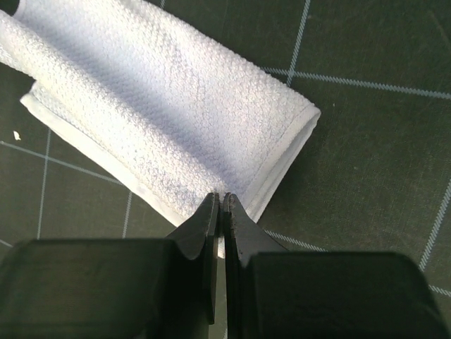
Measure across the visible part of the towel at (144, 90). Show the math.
Real size ≈ 13.0 cm
Edges: (98, 163), (187, 24)
Apparent size = √((187 − 98)² + (163 − 24)²) = 165 px
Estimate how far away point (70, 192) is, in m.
0.259
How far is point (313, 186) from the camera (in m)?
0.181
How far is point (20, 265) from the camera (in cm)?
3.3
